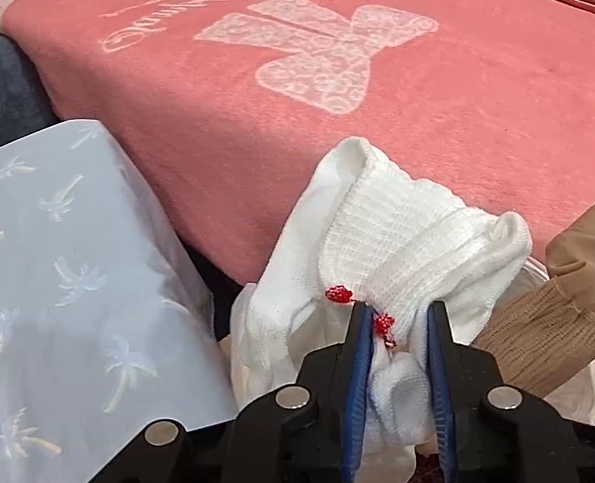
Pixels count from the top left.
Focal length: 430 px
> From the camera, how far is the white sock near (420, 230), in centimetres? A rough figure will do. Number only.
12
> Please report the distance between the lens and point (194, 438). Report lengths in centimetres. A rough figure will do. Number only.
8
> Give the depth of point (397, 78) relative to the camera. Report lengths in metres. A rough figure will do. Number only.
0.40
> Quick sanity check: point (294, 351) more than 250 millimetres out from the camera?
No
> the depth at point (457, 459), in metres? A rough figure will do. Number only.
0.06
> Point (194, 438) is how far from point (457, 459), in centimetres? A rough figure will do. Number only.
5
